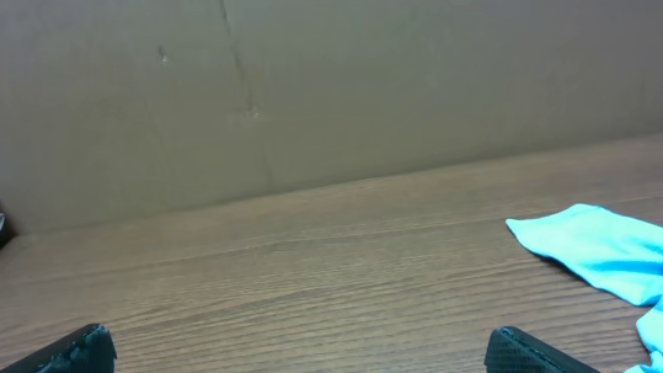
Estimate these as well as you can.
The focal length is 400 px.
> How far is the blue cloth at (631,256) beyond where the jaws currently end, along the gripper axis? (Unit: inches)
Around 8.5 inches forward.
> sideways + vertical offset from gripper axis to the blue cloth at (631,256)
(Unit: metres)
Move 0.283 metres to the right and 0.113 metres down.
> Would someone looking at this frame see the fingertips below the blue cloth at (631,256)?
Yes.
